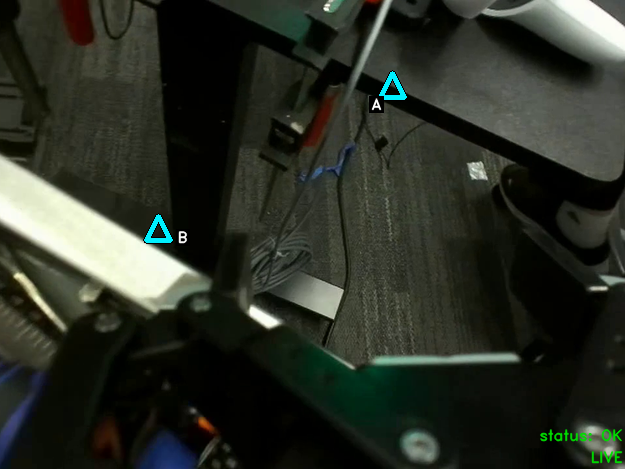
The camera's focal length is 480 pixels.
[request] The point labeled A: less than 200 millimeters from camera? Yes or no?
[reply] no
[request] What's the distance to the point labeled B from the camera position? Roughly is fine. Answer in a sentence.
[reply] In camera coordinates, the point labeled B has a depth of 1072 millimeters.
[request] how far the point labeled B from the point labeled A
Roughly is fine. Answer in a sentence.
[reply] The point labeled B and the point labeled A sit about 841 millimeters from each other.
